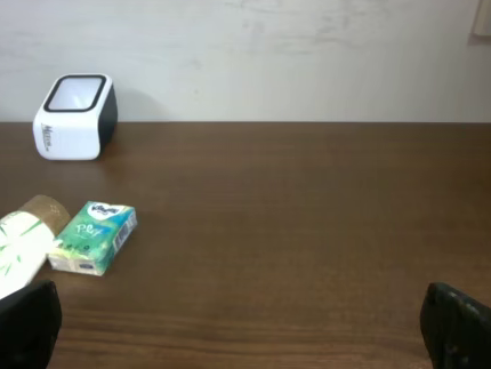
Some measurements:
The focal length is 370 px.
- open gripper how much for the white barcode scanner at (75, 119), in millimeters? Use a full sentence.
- The width of the white barcode scanner at (75, 119) is 112 mm.
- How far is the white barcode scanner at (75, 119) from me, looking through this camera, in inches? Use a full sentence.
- The white barcode scanner at (75, 119) sits 19.5 in from the camera.
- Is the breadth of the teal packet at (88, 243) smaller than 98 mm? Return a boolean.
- True
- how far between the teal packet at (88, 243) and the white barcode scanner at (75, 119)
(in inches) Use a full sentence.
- The estimated distance from the white barcode scanner at (75, 119) to the teal packet at (88, 243) is 9.1 in.
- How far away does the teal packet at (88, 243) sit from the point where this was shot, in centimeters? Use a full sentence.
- The teal packet at (88, 243) lies at roughly 32.4 cm from the camera.
